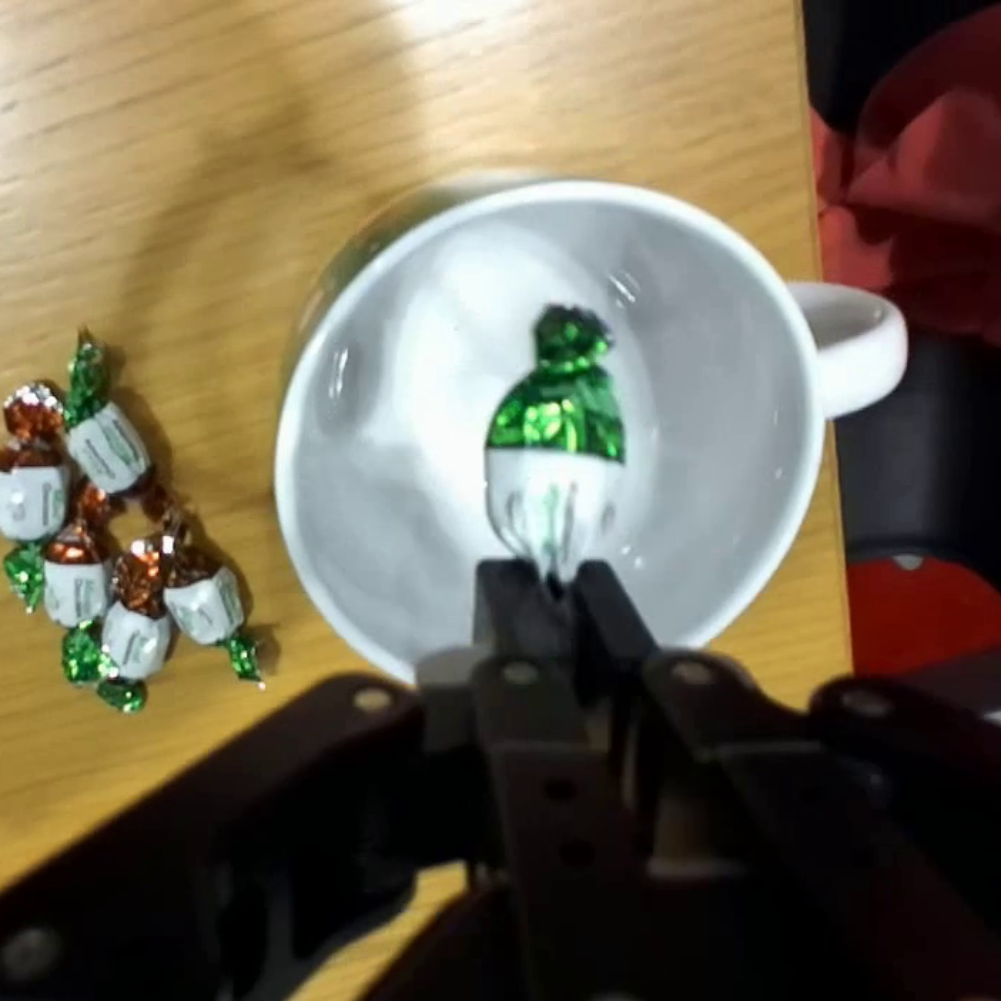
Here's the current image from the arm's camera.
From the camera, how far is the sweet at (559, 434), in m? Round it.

about 0.17 meters

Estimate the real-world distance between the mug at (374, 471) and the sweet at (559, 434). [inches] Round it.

about 4 inches

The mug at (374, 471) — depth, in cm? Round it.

about 27 centimeters

